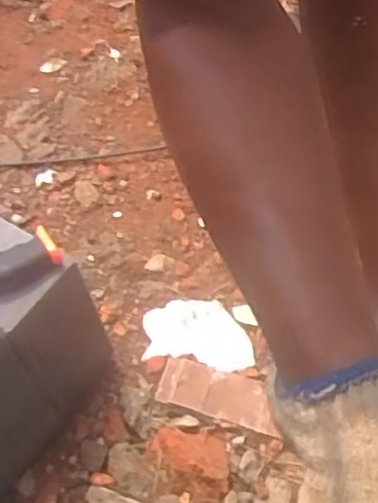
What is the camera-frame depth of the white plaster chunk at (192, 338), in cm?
82.9
